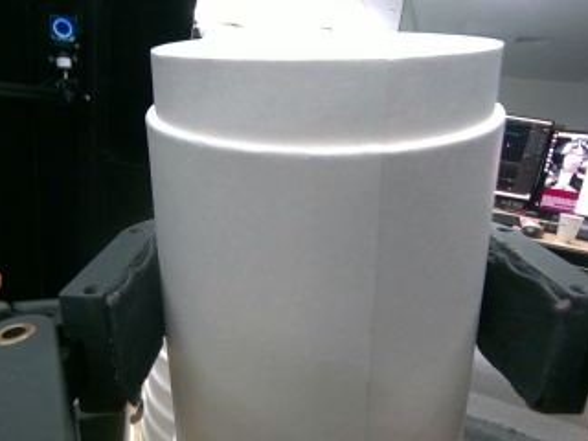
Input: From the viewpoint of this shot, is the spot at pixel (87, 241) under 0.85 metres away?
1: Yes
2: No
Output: 2: No
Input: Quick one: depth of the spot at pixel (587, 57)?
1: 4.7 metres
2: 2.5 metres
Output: 1: 4.7 metres
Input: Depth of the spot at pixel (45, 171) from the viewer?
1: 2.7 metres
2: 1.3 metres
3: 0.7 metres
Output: 2: 1.3 metres
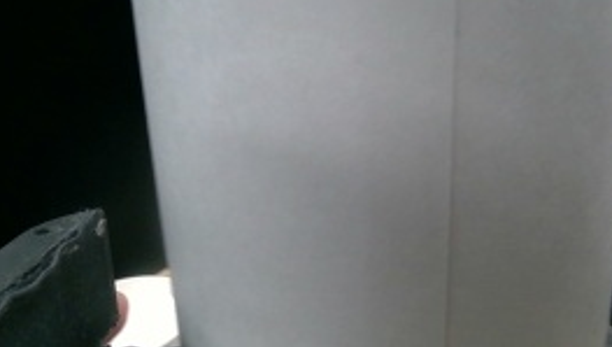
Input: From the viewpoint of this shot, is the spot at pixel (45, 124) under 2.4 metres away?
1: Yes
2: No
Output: 1: Yes
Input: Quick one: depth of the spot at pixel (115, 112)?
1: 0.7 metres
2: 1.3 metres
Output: 2: 1.3 metres
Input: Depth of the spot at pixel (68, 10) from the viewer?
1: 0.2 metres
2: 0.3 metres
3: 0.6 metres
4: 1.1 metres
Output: 4: 1.1 metres
